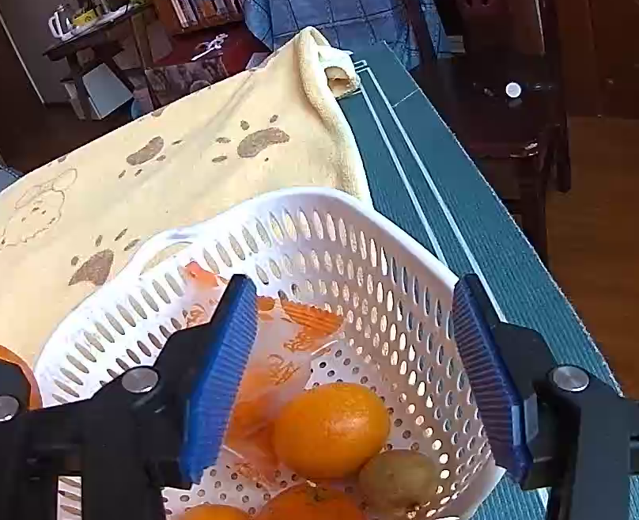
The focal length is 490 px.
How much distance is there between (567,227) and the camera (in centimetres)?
110.9

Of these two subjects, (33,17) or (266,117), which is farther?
(33,17)

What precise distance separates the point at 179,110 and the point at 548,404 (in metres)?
0.494

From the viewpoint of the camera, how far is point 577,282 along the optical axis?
995 mm

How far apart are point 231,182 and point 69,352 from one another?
19.7 centimetres

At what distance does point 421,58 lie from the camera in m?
1.144

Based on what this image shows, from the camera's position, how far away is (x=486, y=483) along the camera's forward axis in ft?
0.335

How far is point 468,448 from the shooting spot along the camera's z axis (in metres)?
0.154

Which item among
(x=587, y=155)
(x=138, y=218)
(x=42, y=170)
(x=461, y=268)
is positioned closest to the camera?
(x=461, y=268)

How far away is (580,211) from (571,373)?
122.5 centimetres

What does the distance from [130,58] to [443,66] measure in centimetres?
252.3

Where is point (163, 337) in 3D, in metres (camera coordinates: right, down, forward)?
(-0.075, 0.039, 0.226)

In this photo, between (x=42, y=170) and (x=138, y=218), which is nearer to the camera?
(x=138, y=218)

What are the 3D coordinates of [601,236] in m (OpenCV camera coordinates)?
(0.682, -0.032, 1.047)

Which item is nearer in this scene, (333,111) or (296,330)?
(296,330)

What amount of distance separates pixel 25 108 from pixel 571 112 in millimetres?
5265

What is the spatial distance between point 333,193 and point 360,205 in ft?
0.053

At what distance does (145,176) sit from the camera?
1.404 ft

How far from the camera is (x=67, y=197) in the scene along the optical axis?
0.462m

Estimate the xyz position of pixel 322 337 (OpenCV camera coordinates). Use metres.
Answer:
(0.001, 0.030, 0.190)

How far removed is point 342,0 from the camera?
3.829ft

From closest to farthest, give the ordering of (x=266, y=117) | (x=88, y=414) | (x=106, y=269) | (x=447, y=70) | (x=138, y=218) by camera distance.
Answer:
1. (x=88, y=414)
2. (x=106, y=269)
3. (x=138, y=218)
4. (x=266, y=117)
5. (x=447, y=70)

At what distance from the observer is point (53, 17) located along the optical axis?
2183 mm
